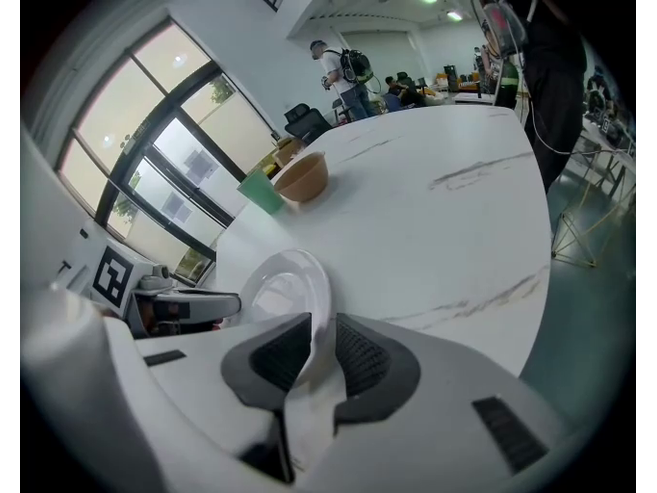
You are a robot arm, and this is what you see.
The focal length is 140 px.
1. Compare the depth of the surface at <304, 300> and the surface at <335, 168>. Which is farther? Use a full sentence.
Between the surface at <335, 168> and the surface at <304, 300>, the one that lies farther from the camera is the surface at <335, 168>.
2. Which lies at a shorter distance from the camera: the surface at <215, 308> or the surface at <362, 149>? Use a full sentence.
In the depth comparison of the surface at <215, 308> and the surface at <362, 149>, the closer one is the surface at <215, 308>.
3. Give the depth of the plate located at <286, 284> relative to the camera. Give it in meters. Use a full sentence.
The plate located at <286, 284> has a depth from the camera of 0.165 metres.
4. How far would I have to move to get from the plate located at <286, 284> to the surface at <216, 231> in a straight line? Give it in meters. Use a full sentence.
Measured in 3D, the distance from the plate located at <286, 284> to the surface at <216, 231> is 3.093 metres.
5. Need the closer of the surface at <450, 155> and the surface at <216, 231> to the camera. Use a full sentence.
Of the surface at <450, 155> and the surface at <216, 231>, the shallower in depth is the surface at <450, 155>.
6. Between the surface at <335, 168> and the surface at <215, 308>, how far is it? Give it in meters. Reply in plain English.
Straight-line distance, the surface at <215, 308> to the surface at <335, 168>: 0.313 metres.
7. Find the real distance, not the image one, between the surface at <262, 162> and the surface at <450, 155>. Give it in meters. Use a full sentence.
The real-world distance between the surface at <262, 162> and the surface at <450, 155> is approximately 2.932 metres.
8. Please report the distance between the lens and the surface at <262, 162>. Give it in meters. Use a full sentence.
The surface at <262, 162> lies at roughly 2.349 metres from the camera.
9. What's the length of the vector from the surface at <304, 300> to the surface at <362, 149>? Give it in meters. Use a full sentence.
The surface at <304, 300> and the surface at <362, 149> sit about 0.308 metres from each other.
